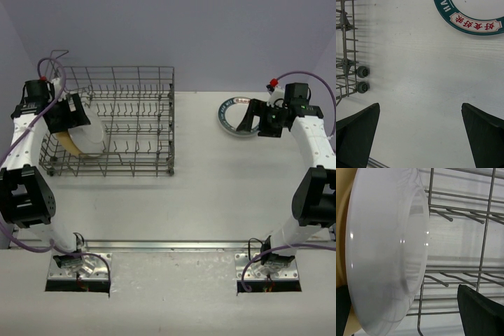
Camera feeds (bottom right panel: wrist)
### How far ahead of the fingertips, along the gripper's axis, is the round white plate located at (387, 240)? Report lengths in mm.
Roughly 17 millimeters.

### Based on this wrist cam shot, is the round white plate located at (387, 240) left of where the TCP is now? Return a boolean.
true

